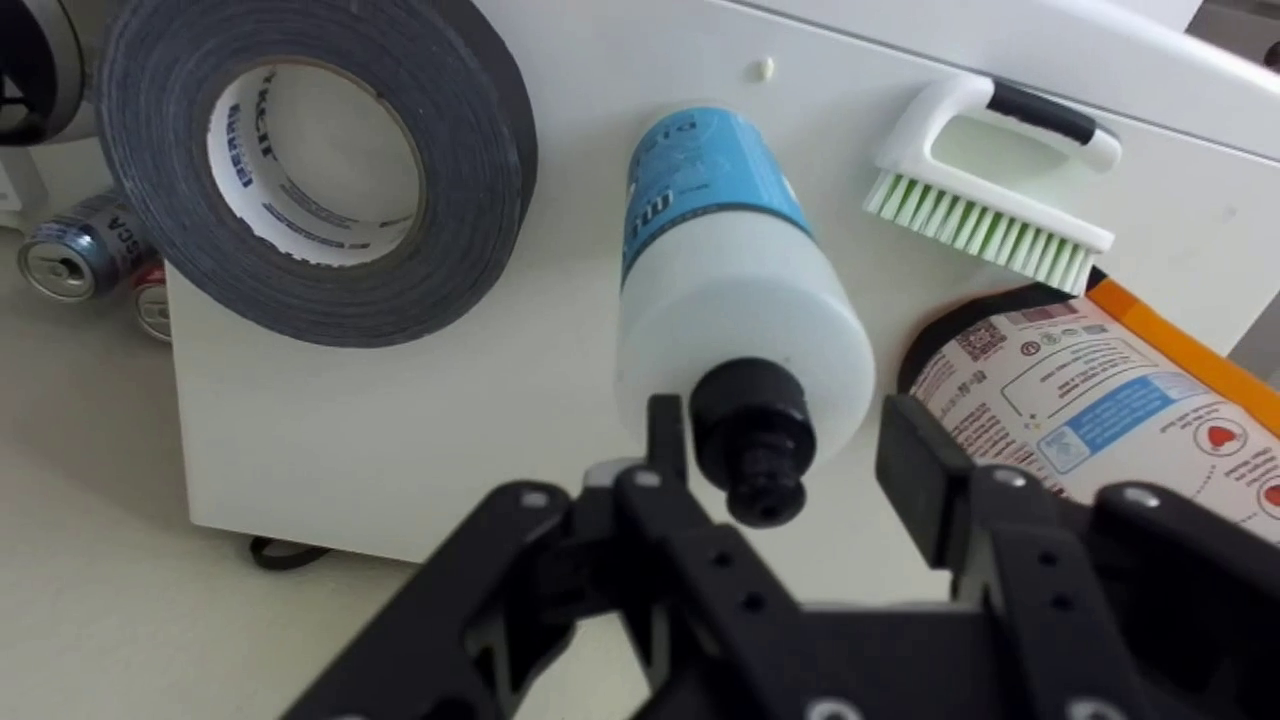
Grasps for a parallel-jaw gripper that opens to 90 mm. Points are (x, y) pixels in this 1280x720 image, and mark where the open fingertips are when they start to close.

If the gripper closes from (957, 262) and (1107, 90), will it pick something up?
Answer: Yes

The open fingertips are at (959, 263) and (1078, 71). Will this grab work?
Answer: Yes

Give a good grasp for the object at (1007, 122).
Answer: [[938, 251], [1054, 66]]

